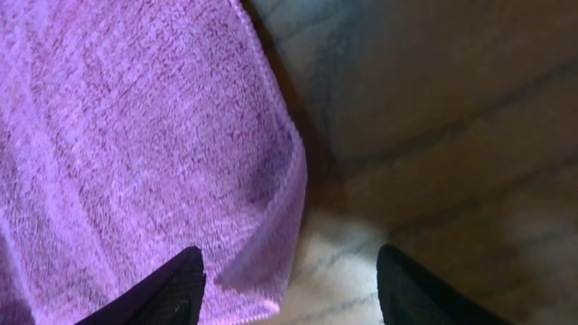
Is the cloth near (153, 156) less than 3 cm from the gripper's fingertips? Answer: Nope
